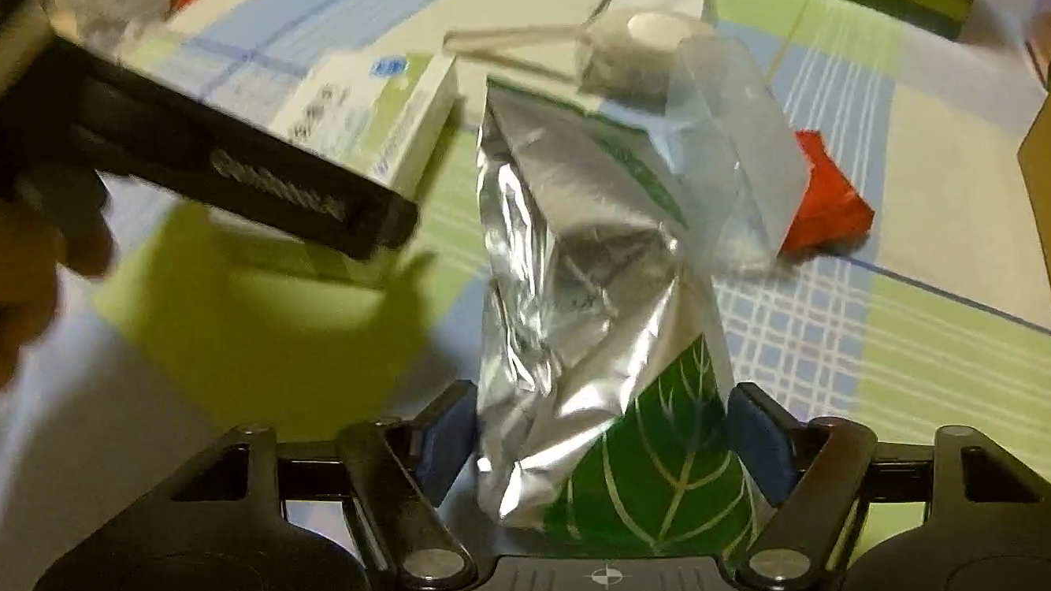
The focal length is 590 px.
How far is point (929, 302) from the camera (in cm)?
22.2
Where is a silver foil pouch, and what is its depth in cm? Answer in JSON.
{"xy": [605, 360], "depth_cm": 11.6}
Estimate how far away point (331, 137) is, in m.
0.211
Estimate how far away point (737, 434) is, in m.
0.117
